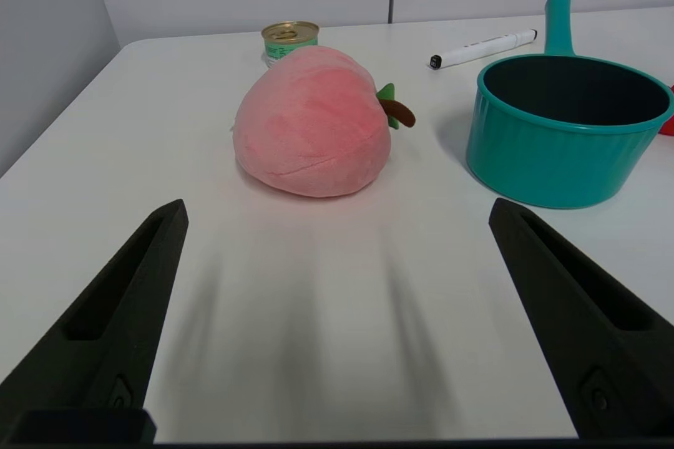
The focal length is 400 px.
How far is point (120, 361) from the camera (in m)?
0.075
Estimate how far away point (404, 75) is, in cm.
43.3
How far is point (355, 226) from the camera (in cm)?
26.0
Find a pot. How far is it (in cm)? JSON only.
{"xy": [570, 131], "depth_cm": 22.2}
